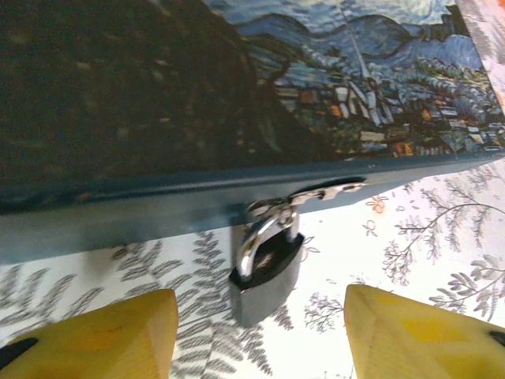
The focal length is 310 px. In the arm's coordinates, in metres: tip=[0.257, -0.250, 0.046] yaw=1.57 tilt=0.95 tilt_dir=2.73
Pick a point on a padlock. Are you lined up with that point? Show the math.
Padlock: at (267, 272)
Spot straight below the gripper: (245, 303)
Gap right in the picture ≈ 0.004 m
Gap up in the picture ≈ 0.009 m
Picture right, in the arm's axes = (cos(yaw), sin(yaw)) = (cos(1.57), sin(1.57)) = (0.001, 1.000)
Picture up, in the arm's axes = (-sin(yaw), cos(yaw)) = (-1.000, 0.001)
Move = gap right × picture right + gap up × picture up = 0.004 × (0.001, 1.000) + 0.009 × (-1.000, 0.001) = (-0.009, 0.004) m
New position = tip + move = (0.257, -0.250) + (-0.009, 0.004) = (0.248, -0.246) m
Distance to move = √((-0.009)² + 0.004²) = 0.010 m
Lined up (within 0.02 m)? 0.010 < 0.02, so yes
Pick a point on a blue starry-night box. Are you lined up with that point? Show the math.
Blue starry-night box: at (237, 87)
Spot straight below the gripper: (245, 303)
Gap right in the picture ≈ -0.030 m
Gap up in the picture ≈ 0.036 m
Picture right, in the arm's axes = (cos(yaw), sin(yaw)) = (cos(1.57), sin(1.57)) = (0.001, 1.000)
Picture up, in the arm's axes = (-sin(yaw), cos(yaw)) = (-1.000, 0.001)
Move = gap right × picture right + gap up × picture up = -0.030 × (0.001, 1.000) + 0.036 × (-1.000, 0.001) = (-0.036, -0.030) m
New position = tip + move = (0.257, -0.250) + (-0.036, -0.030) = (0.221, -0.280) m
Distance to move = √((-0.036)² + (-0.030)²) = 0.047 m
Lined up (within 0.02 m)? 0.047 ≥ 0.02, so no
